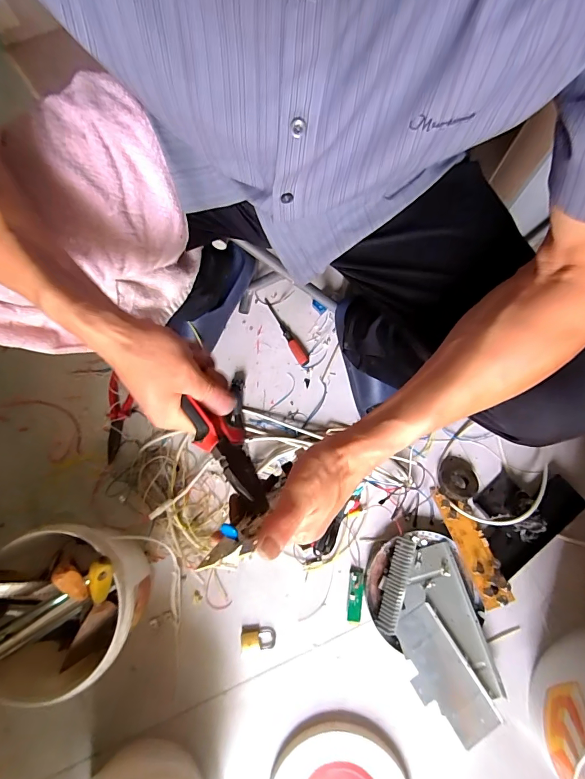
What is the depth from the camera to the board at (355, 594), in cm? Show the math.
Edge pixels: (358, 567), (353, 623)
Real size across the line of sight ≈ 10.1 cm
Size in pixels = √((358 - 353)² + (623 - 567)²) = 56 px
Focal length ≈ 390 px
Distance from the camera = focal length × real size / size in pixels = 390 × 10.1 / 56 = 70.3 cm
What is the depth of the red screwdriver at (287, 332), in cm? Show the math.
Edge pixels: (265, 299), (307, 365)
Real size across the line of sight ≈ 16.4 cm
Size in pixels = √((307 - 265)² + (365 - 299)²) = 78 px
Distance from the camera = focal length × real size / size in pixels = 390 × 16.4 / 78 = 82.0 cm
